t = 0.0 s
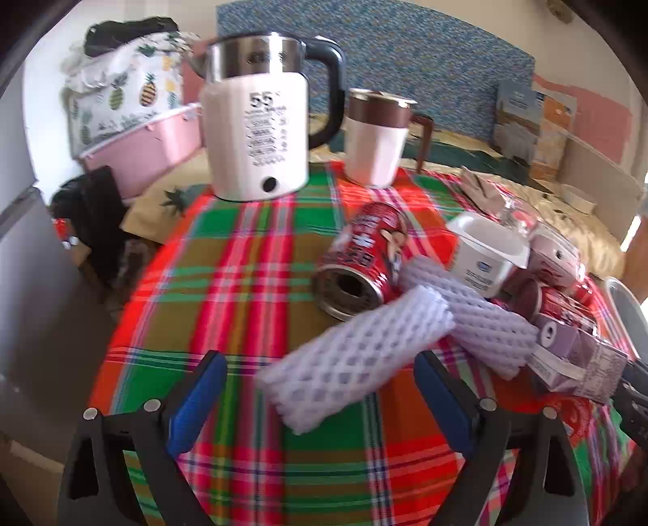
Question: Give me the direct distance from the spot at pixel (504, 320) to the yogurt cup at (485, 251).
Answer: 1.8 inches

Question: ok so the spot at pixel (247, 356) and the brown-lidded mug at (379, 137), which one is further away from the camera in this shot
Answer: The brown-lidded mug at (379, 137)

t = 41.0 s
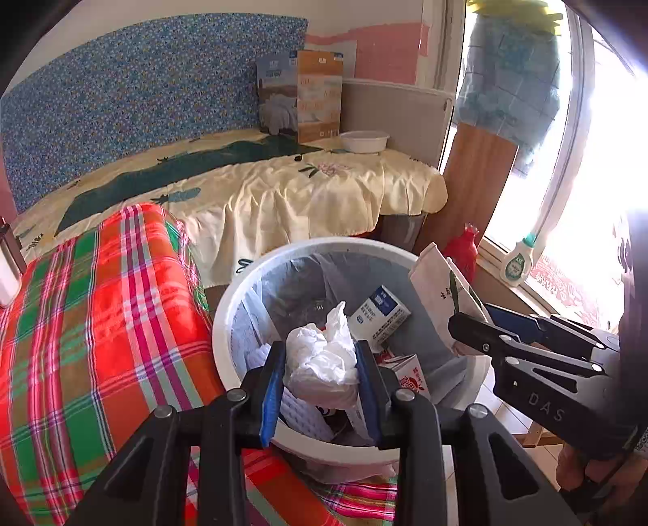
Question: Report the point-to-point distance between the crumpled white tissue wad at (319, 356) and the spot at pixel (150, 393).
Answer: 5.4 inches

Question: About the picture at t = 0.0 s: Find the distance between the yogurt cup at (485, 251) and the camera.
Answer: 5.3 inches

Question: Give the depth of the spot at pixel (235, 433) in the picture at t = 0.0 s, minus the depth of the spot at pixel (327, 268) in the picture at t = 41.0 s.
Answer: -7.5 inches

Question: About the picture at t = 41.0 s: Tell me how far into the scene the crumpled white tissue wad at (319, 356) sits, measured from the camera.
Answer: 4.0 inches

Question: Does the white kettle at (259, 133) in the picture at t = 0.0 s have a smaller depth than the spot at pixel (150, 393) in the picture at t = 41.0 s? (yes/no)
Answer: No

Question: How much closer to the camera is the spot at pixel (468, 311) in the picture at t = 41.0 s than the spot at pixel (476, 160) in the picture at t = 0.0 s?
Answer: 28.2 inches

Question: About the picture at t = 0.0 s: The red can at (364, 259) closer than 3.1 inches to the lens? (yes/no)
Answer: No

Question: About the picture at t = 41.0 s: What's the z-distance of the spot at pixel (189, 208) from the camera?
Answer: 20.0 inches

